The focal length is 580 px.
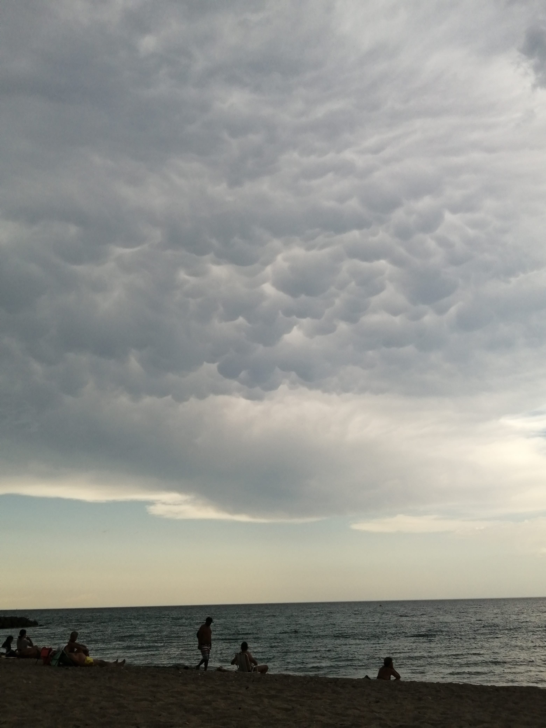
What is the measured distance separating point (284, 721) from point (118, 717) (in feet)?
10.7

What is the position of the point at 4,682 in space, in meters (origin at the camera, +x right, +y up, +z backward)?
(-7.01, -8.31, -15.27)

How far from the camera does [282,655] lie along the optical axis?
137ft

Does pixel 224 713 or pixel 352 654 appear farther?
pixel 352 654

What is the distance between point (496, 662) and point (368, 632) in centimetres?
3155

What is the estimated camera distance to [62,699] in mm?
12969

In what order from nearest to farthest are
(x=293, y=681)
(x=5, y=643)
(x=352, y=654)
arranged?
(x=293, y=681) < (x=5, y=643) < (x=352, y=654)

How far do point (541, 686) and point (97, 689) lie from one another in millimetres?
20840

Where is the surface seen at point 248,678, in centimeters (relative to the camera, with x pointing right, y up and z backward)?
(-74, -961, -1784)

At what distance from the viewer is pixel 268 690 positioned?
15.4 m

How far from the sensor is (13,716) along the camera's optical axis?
36.6 feet

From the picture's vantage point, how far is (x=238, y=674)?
755 inches

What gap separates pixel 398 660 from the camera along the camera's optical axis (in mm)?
37594

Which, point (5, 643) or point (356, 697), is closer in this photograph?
point (356, 697)

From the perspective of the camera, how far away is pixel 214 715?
11812mm

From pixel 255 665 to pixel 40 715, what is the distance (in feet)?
36.9

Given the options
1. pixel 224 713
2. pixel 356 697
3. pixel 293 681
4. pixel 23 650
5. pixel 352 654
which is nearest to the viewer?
pixel 224 713

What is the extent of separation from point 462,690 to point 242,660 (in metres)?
7.46

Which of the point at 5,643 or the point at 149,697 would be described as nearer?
the point at 149,697

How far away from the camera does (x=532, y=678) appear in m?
28.7

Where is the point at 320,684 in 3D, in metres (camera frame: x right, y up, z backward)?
(1.42, -9.58, -17.48)

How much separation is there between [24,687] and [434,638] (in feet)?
160

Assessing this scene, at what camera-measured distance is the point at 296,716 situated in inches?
481
